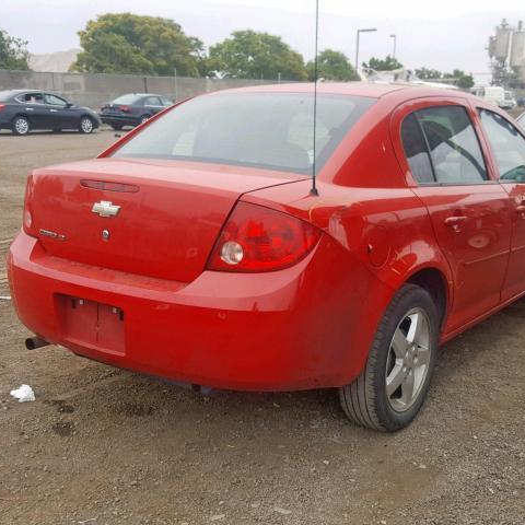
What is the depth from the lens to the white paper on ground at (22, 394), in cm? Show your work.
Opposite edges: (10, 393), (34, 393)
True size across the view ≈ 12.2 cm
Apparent size = 34 − 10 = 24 px
Focal length ≈ 680 px
Depth = focal length × true size ÷ apparent size = 680 × 12.2 ÷ 24 = 345.7 cm
